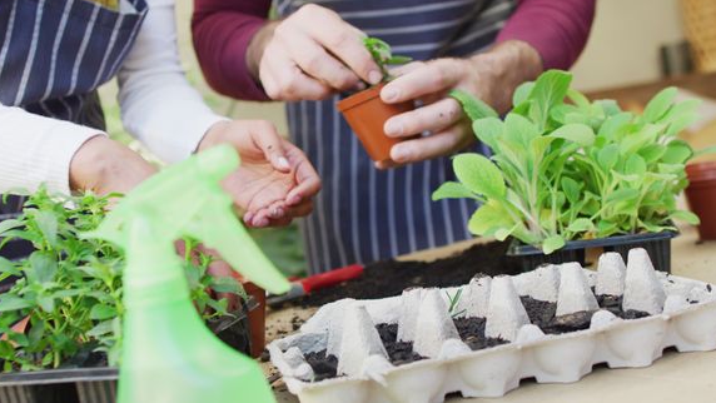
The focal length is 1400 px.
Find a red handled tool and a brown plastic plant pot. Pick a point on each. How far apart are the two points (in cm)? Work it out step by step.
Red handled tool: pixel (317, 283), depth ≈ 133.5 cm
Brown plastic plant pot: pixel (372, 120), depth ≈ 132.4 cm
Difference across the image ≈ 16.3 cm
Depth difference = 133.5 - 132.4 = 1.1 cm
Straight-line distance = √(difference across the image² + depth difference²) = √(16.3² + 1.1²) = 16.3 cm
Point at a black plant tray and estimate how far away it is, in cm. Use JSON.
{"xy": [605, 244], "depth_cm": 113.1}
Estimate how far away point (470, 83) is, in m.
1.397
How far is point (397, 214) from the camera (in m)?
1.706
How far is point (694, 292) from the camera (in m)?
0.988
